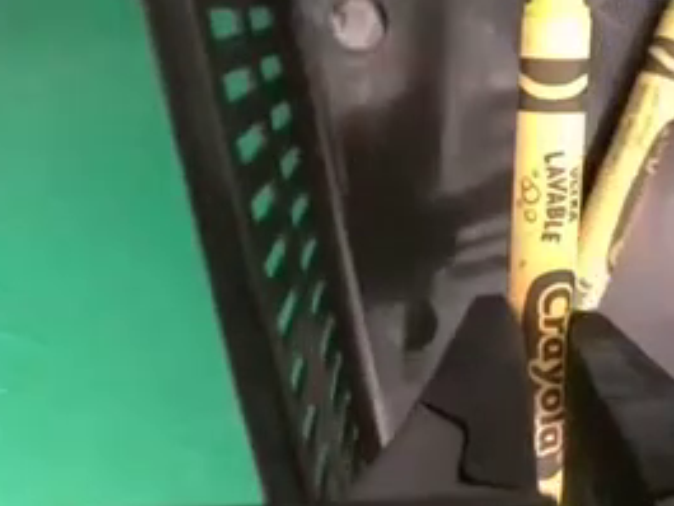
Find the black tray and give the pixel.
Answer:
(227, 130)

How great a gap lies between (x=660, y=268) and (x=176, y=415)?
90mm

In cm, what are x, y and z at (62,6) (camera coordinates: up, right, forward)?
(3.6, -3.9, 12.5)

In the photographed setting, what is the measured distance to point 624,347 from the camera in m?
0.088

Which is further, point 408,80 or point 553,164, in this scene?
point 408,80

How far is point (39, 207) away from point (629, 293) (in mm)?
102

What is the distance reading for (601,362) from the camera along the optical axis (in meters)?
0.084

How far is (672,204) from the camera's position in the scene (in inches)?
5.81

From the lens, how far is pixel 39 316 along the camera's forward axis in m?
0.134

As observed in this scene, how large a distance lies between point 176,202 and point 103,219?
0.44 inches

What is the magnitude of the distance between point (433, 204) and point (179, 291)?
0.044 m

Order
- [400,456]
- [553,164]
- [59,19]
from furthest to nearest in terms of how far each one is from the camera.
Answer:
[59,19], [553,164], [400,456]

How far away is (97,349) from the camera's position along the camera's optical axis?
136mm

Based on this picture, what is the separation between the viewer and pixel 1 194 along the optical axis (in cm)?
13.0

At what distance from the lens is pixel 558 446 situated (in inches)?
3.64

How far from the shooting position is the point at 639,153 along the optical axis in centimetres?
13.7

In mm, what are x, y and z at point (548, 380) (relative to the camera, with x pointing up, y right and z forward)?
(-14, 24, 92)

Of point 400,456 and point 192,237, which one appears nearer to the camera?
point 400,456
